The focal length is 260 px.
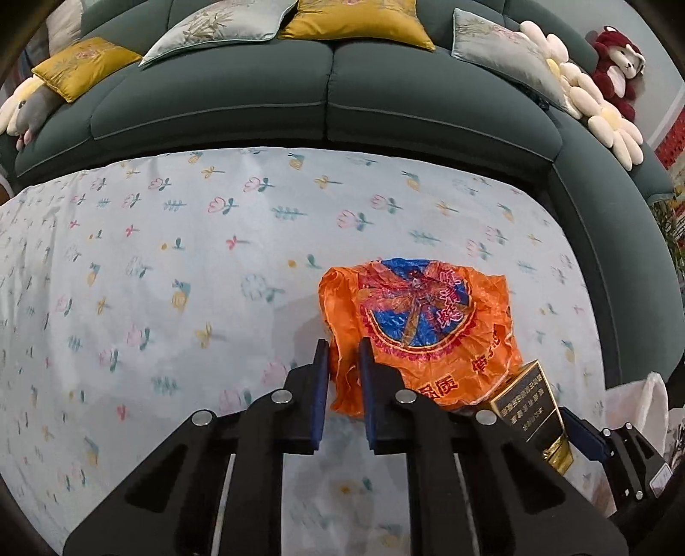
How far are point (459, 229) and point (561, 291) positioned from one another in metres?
0.12

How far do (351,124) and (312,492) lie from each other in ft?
2.10

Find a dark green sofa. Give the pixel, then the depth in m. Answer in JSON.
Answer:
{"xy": [334, 107], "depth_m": 0.496}

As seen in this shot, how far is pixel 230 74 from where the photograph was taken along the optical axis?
0.41m

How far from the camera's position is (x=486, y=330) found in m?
0.13

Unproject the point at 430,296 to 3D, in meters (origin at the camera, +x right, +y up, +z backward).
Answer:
(0.047, -0.010, -0.138)

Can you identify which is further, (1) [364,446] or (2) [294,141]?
(2) [294,141]

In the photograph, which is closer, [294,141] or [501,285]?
[501,285]

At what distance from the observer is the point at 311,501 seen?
0.332 feet

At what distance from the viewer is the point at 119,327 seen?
0.413 ft

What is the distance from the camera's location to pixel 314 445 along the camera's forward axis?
0.211ft

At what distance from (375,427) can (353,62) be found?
2.189 ft

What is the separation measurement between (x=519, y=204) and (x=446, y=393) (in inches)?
8.30

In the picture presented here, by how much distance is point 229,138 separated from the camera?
21.40 inches

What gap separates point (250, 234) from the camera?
0.17 metres

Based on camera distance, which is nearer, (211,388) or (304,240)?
(211,388)

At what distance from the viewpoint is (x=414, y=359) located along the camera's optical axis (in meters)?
0.12

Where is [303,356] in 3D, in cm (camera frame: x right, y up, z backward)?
(-2.2, -4.2, -13.7)

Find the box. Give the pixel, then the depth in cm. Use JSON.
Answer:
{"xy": [531, 402], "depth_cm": 12.0}
